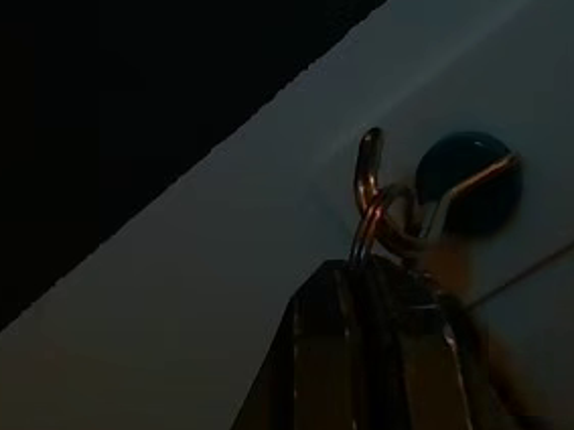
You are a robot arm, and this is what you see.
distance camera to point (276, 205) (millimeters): 174
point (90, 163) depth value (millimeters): 188
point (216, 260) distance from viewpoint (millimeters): 182
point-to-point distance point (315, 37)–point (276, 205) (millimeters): 36
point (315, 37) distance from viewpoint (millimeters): 166
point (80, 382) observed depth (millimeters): 200
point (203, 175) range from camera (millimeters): 180
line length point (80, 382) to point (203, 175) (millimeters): 62
